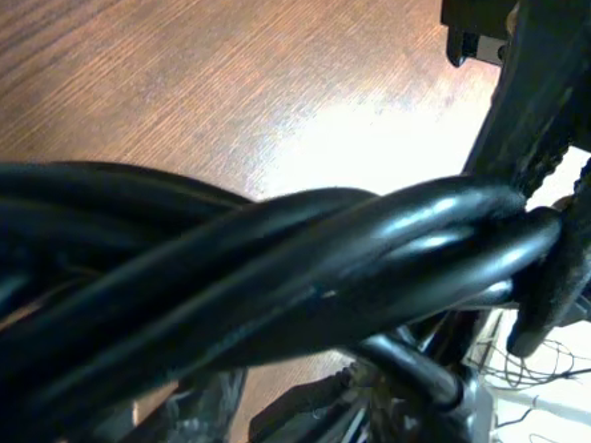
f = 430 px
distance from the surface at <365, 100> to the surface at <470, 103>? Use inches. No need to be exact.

6 in

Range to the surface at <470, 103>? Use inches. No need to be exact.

18 in

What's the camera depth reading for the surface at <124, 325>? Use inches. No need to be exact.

2 in

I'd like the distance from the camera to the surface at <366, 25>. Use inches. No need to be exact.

16 in

